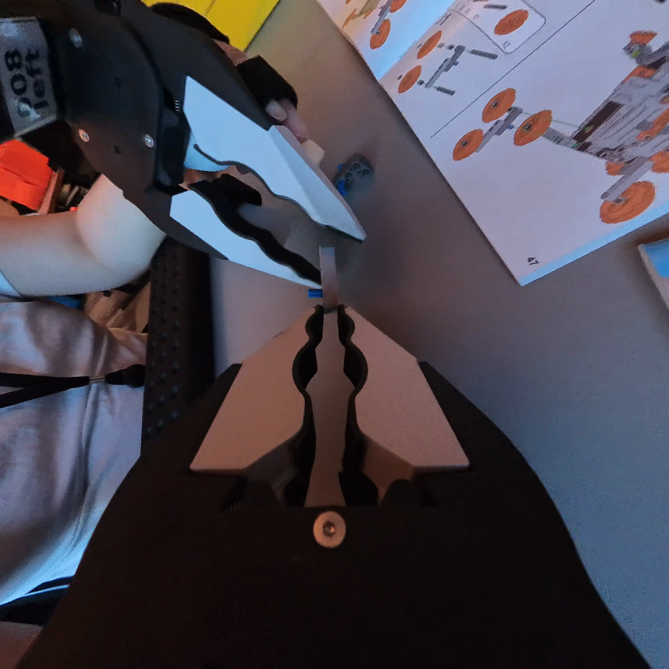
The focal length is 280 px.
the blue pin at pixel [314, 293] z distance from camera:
16 centimetres.
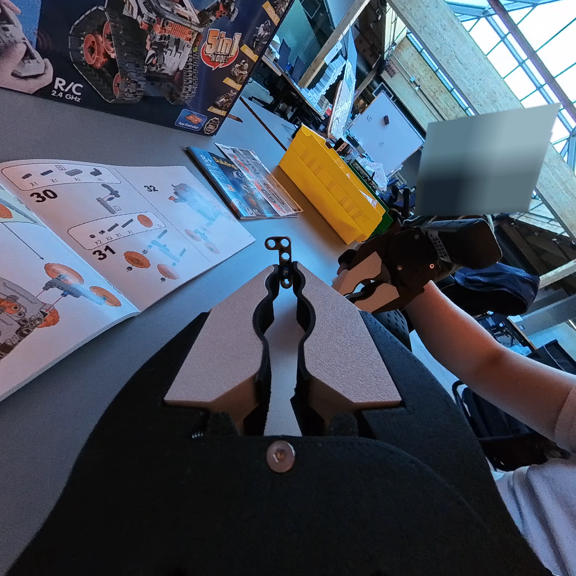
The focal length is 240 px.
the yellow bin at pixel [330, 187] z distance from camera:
56 centimetres.
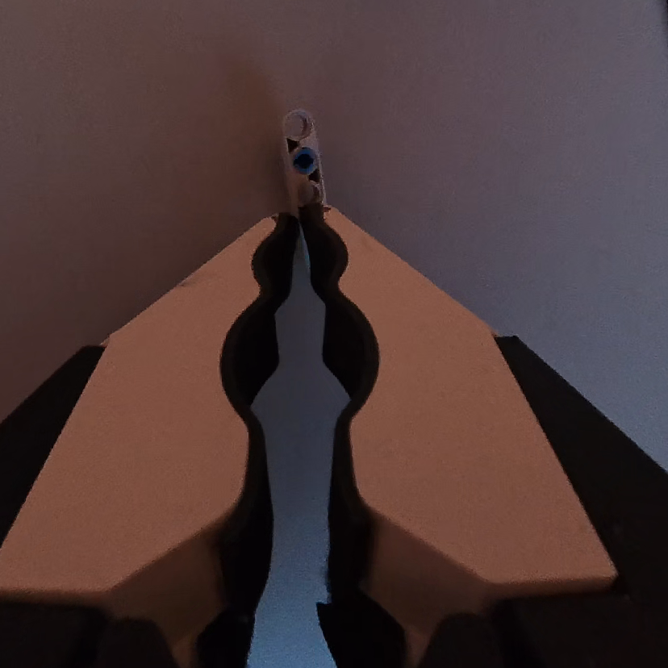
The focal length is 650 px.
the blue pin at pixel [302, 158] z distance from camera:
16 centimetres.
